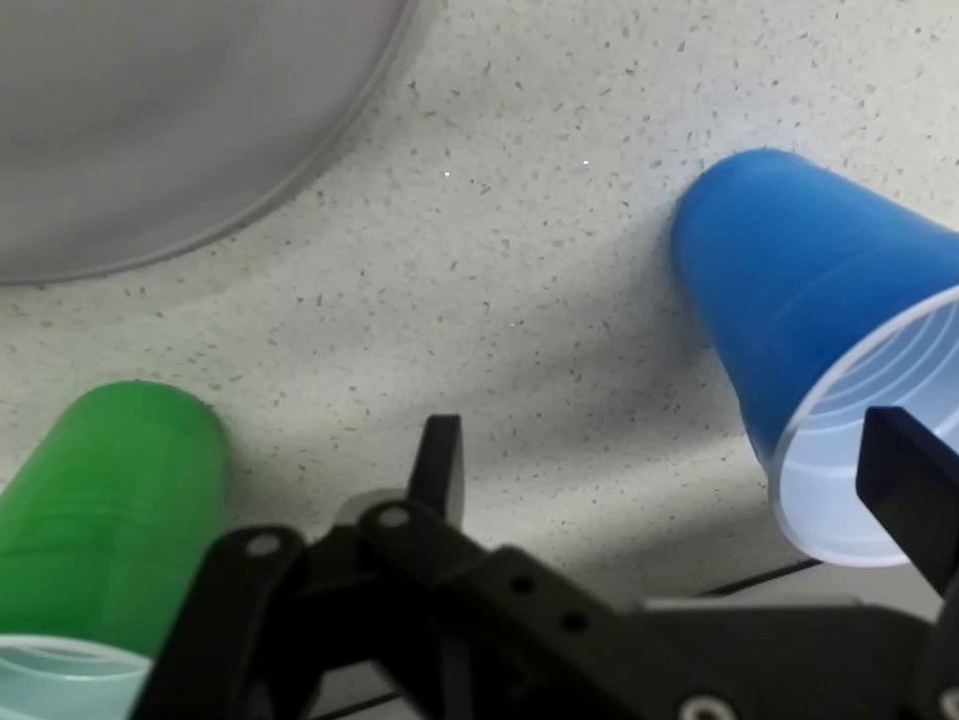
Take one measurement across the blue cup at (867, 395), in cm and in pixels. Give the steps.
Physical size ≈ 8.7 cm
Endpoints: (805, 553), (936, 224)
Apparent size = sqrt((936 - 805)^2 + (553 - 224)^2) = 354 px
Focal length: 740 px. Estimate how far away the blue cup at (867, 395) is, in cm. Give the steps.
Distance from the camera = focal length * physical size / apparent size = 740 * 8.7 / 354 = 18.2 cm
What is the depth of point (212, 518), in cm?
24.0
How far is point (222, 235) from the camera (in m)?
0.240
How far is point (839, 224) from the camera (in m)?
0.191
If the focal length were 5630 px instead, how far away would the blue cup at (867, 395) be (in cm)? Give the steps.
Distance from the camera = focal length * physical size / apparent size = 5630 * 8.7 / 354 = 138.4 cm
